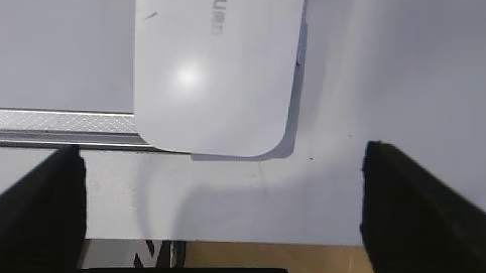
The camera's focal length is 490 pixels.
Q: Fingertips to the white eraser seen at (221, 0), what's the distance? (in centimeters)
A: 7.9 centimeters
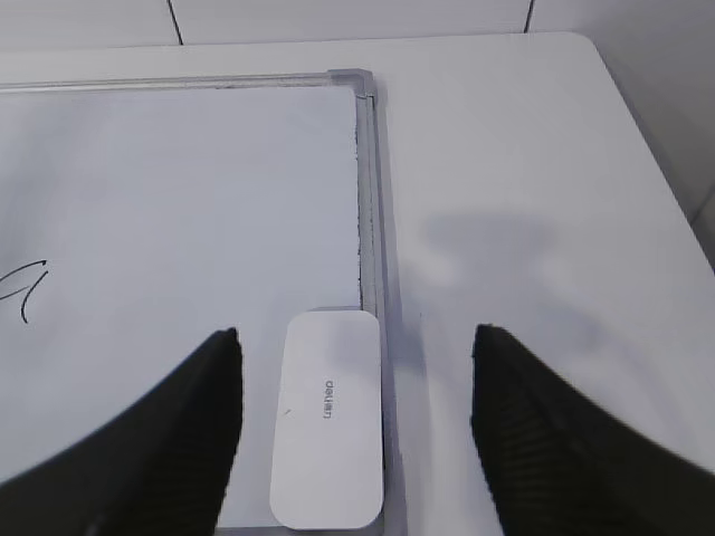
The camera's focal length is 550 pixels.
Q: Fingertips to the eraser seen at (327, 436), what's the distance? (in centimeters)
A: 20.5 centimeters
